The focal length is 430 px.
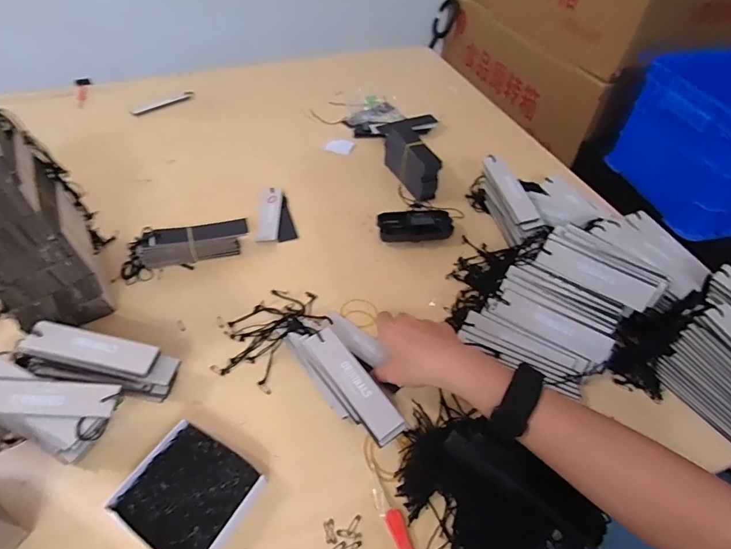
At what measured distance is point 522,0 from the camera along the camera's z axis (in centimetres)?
121.3

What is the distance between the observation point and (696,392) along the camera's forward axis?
46.5cm

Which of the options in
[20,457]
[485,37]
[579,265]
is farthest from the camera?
[485,37]

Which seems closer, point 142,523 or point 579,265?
point 142,523

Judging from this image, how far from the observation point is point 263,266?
23.56 inches

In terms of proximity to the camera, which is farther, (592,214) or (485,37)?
(485,37)

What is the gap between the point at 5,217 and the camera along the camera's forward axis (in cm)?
39.8

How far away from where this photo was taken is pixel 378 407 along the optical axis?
42.3cm

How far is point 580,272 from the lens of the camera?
0.521 meters

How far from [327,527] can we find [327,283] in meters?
0.290

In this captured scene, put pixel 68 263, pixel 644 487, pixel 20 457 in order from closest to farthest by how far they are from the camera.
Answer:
pixel 644 487
pixel 20 457
pixel 68 263

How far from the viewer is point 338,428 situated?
0.450m

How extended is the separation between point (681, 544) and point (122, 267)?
0.643 m

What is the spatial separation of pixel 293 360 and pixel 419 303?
7.17 inches

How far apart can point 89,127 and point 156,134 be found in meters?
0.127

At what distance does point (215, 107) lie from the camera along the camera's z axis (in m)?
0.885

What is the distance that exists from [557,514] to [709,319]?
26.0 centimetres

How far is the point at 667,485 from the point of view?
302 mm

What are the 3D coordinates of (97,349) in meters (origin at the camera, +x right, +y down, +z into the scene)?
(-0.272, 0.076, 0.426)

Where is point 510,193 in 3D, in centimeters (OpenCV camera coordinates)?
(20.6, -11.5, 61.7)

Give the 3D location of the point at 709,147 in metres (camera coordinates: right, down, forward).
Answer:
(0.586, -0.217, 0.751)

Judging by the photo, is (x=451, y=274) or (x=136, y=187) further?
(x=136, y=187)

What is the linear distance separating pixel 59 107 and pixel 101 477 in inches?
31.31
